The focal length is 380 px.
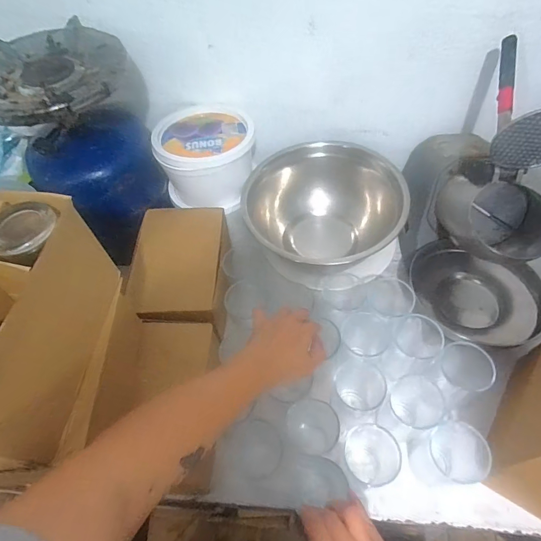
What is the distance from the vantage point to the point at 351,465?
1.721 ft

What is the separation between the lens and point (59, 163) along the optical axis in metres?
0.55

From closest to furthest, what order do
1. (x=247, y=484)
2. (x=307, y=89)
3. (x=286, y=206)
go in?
1. (x=247, y=484)
2. (x=307, y=89)
3. (x=286, y=206)

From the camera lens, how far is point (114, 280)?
16.61 inches

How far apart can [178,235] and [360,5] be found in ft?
1.50

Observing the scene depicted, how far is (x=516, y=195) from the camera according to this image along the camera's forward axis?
547mm

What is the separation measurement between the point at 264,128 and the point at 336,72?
15.8cm

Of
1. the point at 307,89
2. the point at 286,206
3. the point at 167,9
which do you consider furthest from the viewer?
the point at 286,206

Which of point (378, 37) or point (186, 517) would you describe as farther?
point (186, 517)

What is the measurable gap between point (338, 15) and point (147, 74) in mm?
330

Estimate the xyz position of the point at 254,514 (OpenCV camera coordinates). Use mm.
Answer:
(-37, 565, 877)

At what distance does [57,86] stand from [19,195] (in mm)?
243

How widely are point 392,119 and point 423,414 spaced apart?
517mm

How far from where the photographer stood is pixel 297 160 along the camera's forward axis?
0.67 metres

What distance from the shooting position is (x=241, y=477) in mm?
518

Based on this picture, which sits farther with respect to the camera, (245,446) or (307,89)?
(307,89)

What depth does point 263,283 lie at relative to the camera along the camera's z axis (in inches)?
25.15

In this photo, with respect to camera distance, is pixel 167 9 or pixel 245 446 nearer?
pixel 245 446

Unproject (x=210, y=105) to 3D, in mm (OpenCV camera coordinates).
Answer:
(-109, -297, 683)

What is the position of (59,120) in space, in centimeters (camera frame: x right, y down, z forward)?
(-30.7, -21.8, 55.1)

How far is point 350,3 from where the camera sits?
0.56 metres

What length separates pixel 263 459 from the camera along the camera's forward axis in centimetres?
52.8

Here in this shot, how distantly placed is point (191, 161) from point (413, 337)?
1.520 ft
